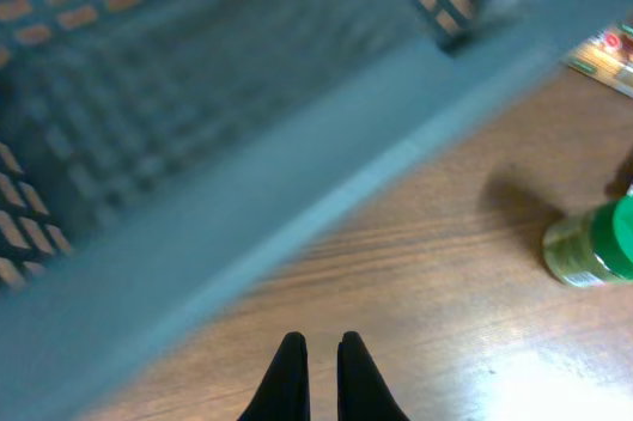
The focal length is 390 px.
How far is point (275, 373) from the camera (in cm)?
7.2
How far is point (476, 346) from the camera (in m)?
0.332
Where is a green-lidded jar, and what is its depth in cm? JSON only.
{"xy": [619, 244], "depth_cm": 28.7}
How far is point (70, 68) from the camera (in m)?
0.306
